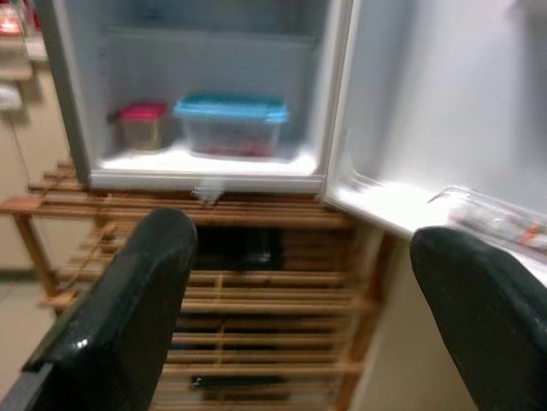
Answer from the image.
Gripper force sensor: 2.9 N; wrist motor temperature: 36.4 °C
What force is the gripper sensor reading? 2.9 N
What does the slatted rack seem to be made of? It seems to be made of wood or bamboo.
depth of the blue lid at <230, 107>
Report lengths in m. 0.579 metres.
please estimate depth for the red lid at <144, 110>
Report lengths in m. 0.584 metres.
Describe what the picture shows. A slightly blurry view between two black gripper fingers shows an open fridge with two lidded containers inside, sitting above a brown slatted rack.
For the spot at pixel <265, 378> and the small fridge at <206, 103>, which is farther from the camera? The spot at pixel <265, 378>.
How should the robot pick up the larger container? Grip it gently by the sides of its body and keep it level, rather than lifting it by the lid.
how far apart the red lid at <144, 110> and the blue lid at <230, 107>
Report lengths in m. 0.146 metres.
